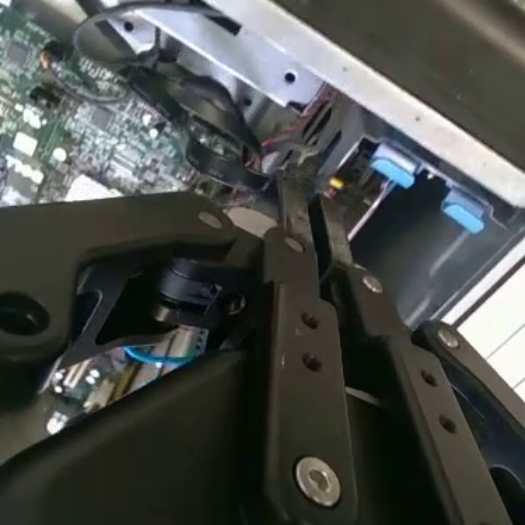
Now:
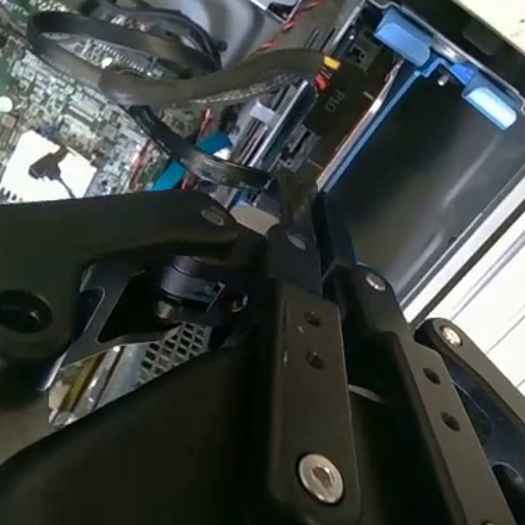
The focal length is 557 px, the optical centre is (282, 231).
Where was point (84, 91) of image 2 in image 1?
[127, 142]
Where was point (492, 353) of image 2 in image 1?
[489, 361]
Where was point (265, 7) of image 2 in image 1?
[284, 104]
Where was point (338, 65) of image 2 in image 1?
[341, 185]
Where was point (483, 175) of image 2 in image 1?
[463, 253]
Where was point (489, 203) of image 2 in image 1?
[463, 284]
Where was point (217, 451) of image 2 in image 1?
on the gripper
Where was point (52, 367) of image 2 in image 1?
on the gripper
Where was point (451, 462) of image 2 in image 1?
on the gripper
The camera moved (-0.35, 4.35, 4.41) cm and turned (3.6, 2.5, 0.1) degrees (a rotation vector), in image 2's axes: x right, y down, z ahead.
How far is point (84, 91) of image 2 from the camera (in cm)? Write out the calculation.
Match in image 1: (127, 142)
Lens distortion: small
Corrected for the turn = (127, 142) rotated by (-3.6, -2.5, -0.1) degrees = (102, 177)
Parallax in y = 177 - 91 = 86 px
Pixels from centre = 177 - 231 = -54 px
Depth = (focal length · move down - pixels from centre · move ahead) / parallax = (557 · 4.35 - (-54) · 4.41) / 86 = (2422.95 - (-238.14)) / 86 = 2661.09 / 86 = 30.9 cm
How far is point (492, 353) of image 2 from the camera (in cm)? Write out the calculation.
Match in image 1: (489, 361)
Lens distortion: small
Corrected for the turn = (489, 361) rotated by (-3.6, -2.5, -0.1) degrees = (465, 396)
Parallax in y = 396 - 353 = 43 px
Pixels from centre = 396 - 231 = 165 px
Depth = (focal length · move down - pixels from centre · move ahead) / parallax = (557 · 4.35 - 165 · 4.41) / 43 = (2422.95 - 727.65) / 43 = 1695.3 / 43 = 39.4 cm
